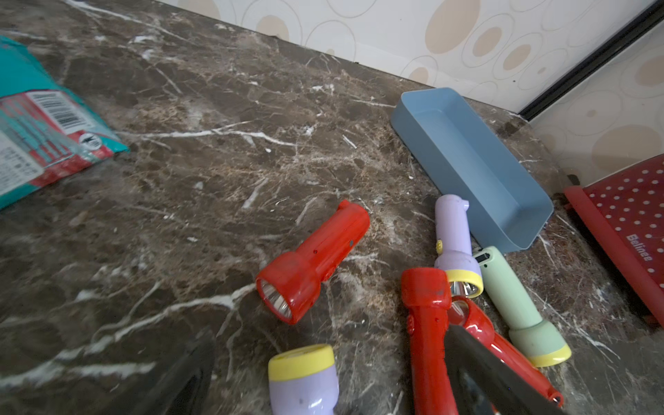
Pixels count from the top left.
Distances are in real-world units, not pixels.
Operator: Find the distance between pixel (x=584, y=123) and pixel (x=200, y=45). Tell me briefly.
Robot: The estimated distance from pixel (x=200, y=45) to pixel (x=584, y=123) is 897 mm.
Operator: Find the distance between pixel (x=118, y=214) and pixel (x=461, y=279). Tell me briefly.
Robot: The estimated distance from pixel (x=461, y=279) to pixel (x=118, y=214) is 312 mm.
Operator: Find the distance between pixel (x=530, y=392) and pixel (x=349, y=317). Tell me briefly.
Robot: The estimated distance from pixel (x=349, y=317) to pixel (x=530, y=392) is 166 mm.
Operator: Distance from camera to pixel (x=584, y=123) minus distance to pixel (x=200, y=45): what is it? Use a full sentence.
Robot: The camera's distance to pixel (x=584, y=123) is greater than its distance to pixel (x=200, y=45) by 310 mm.
Operator: Tell me how far into the scene pixel (x=530, y=392) sits, measured from the camera. Tell me briefly.
Robot: From the lens, pixel (x=530, y=392) is about 62 mm away.
